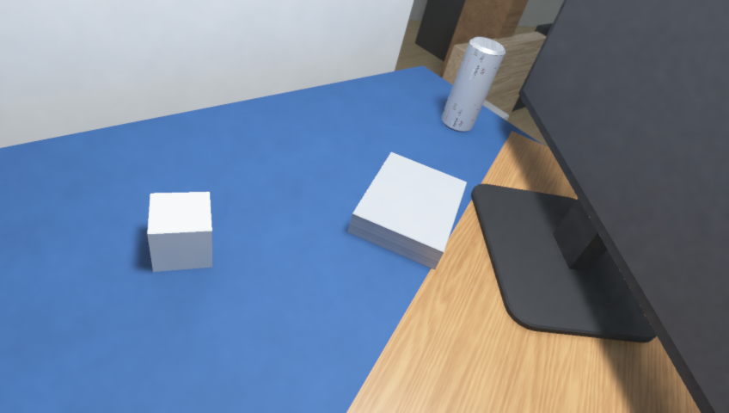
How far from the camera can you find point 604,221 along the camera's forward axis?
17.38 inches

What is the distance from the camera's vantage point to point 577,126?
0.508m

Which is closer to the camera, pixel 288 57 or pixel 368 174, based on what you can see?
pixel 368 174

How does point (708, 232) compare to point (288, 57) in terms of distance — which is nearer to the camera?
point (708, 232)

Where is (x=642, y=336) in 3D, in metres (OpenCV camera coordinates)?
(0.281, 0.132, 0.450)

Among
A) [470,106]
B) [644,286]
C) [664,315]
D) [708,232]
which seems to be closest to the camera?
[708,232]

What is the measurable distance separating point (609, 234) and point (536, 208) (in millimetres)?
146

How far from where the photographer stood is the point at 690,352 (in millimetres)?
331

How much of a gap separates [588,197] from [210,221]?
1.251 feet

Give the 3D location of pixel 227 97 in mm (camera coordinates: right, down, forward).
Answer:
(-218, -173, 708)

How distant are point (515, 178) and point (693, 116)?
28.3 cm

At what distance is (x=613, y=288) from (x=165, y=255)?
0.464m

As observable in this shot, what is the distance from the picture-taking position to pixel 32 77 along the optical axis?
1.689ft

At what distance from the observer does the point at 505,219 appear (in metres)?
0.543

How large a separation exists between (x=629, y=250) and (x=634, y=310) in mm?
111

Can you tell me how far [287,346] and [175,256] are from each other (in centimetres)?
12.6

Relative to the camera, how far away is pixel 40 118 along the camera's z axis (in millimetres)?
548

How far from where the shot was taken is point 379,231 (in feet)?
1.527

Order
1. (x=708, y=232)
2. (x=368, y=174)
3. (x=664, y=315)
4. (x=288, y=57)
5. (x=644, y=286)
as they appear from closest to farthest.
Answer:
(x=708, y=232) → (x=664, y=315) → (x=644, y=286) → (x=368, y=174) → (x=288, y=57)

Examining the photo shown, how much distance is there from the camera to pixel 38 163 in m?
0.462

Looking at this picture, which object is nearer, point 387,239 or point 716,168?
point 716,168

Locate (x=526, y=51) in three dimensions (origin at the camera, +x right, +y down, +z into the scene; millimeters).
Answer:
(695, -666, 1911)

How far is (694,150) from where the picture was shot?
0.353 m
